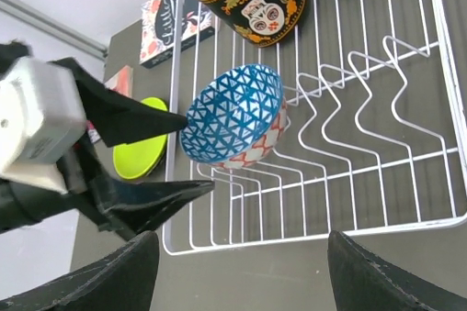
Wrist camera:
If the dish rack at (x=371, y=159) were nudged away from the picture's centre line, which way would it travel, right or left?
1: right
2: left
1
Were the dish rack at (x=371, y=159) exchanged with an item placed at the very middle of the picture, in which direction, right or left, would the dish rack at (x=371, y=159) be carried?
1: left
2: right
1
